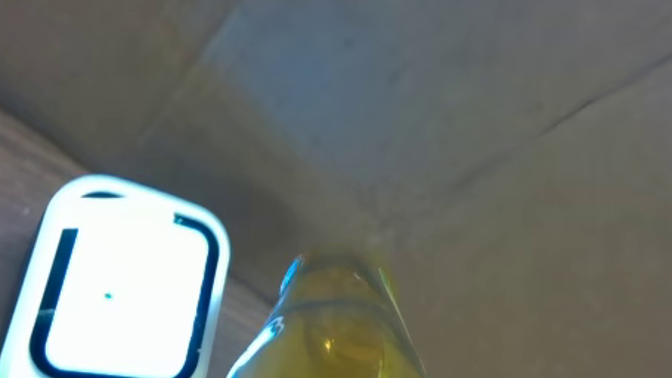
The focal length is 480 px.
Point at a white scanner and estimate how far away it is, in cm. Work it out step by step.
Location: (114, 330)
Edges: (15, 308), (207, 374)
Size in pixels = √((207 − 15)² + (374 − 308)²) = 203 px
Actual size ≈ 8.6 cm
Distance = focal length × actual size / size in pixels = 480 × 8.6 / 203 = 20.3 cm
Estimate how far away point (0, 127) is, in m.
0.288
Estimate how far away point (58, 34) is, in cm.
25.7
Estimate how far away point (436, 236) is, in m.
0.285
